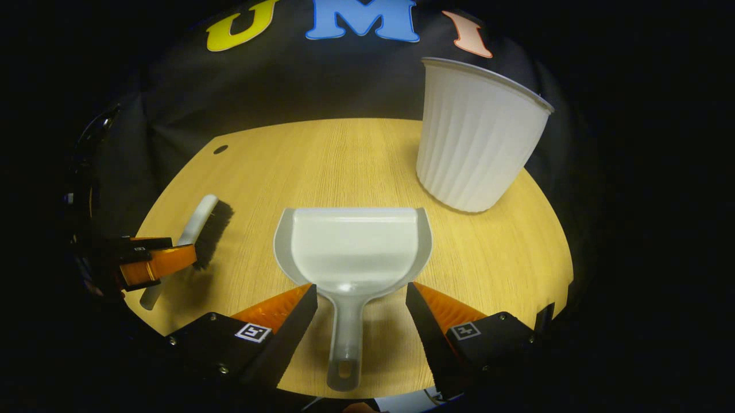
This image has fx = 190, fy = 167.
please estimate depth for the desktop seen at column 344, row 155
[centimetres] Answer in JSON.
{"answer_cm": 36.3}
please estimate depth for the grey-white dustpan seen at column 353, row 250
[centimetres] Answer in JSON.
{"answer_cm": 23.7}
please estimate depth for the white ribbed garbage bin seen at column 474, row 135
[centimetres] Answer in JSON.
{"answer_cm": 17.0}
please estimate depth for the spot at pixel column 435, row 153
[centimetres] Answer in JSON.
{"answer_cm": 23.6}
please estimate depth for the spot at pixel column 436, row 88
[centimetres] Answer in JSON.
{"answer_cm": 16.2}
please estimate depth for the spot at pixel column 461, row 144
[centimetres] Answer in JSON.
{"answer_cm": 19.1}
